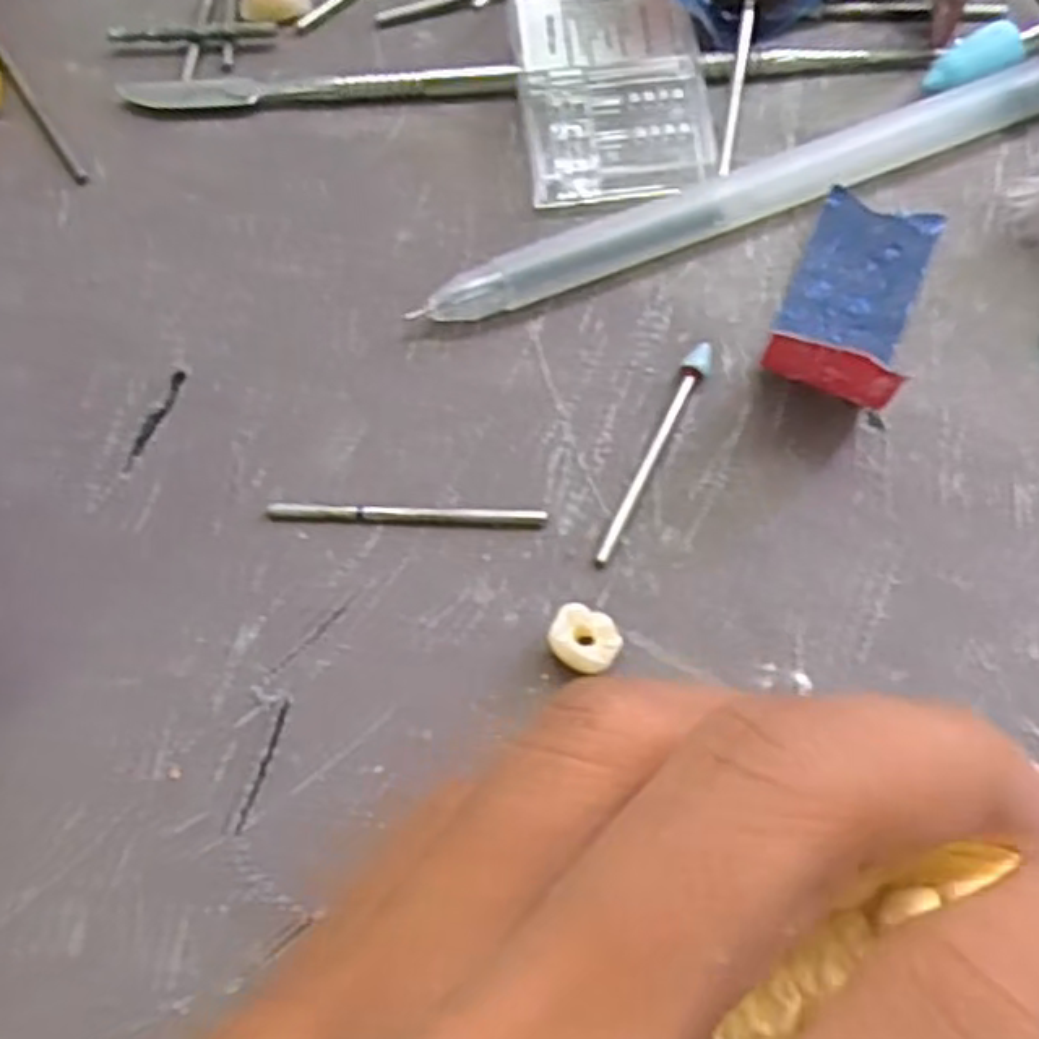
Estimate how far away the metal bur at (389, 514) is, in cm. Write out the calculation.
Edge pixels: (263, 512), (548, 519)
True size ≈ 4.5 cm
Apparent size = √((548 − 263)² + (519 − 512)²) = 285 px
Focal length ≈ 1030 px
Distance = focal length × true size ÷ apparent size = 1030 × 4.5 ÷ 285 = 16.3 cm
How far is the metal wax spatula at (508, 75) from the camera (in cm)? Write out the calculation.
Edge pixels: (118, 100), (927, 61)
True size ≈ 15.4 cm
Apparent size = √((927 − 118)² + (100 − 61)²) = 810 px
Distance = focal length × true size ÷ apparent size = 1030 × 15.4 ÷ 810 = 19.6 cm
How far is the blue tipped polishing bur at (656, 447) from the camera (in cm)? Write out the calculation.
Edge pixels: (708, 342), (595, 567)
True size ≈ 4.1 cm
Apparent size = √((708 − 595)² + (567 − 342)²) = 252 px
Distance = focal length × true size ÷ apparent size = 1030 × 4.1 ÷ 252 = 16.8 cm
